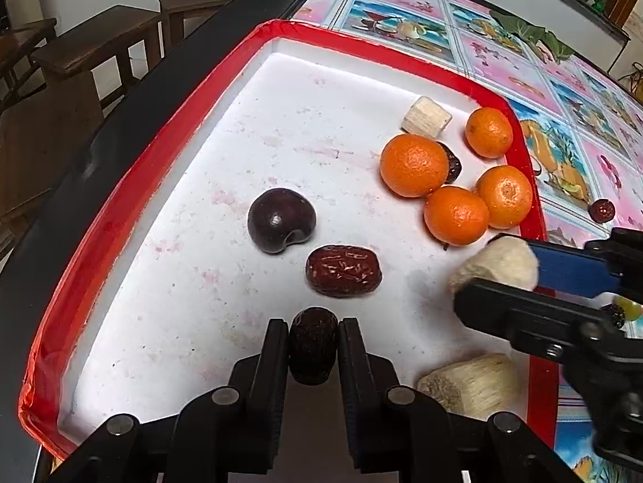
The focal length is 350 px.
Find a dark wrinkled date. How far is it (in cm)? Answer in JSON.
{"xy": [312, 343], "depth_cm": 11.2}
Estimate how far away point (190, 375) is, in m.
0.125
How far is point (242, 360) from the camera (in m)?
0.100
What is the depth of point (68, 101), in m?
0.582
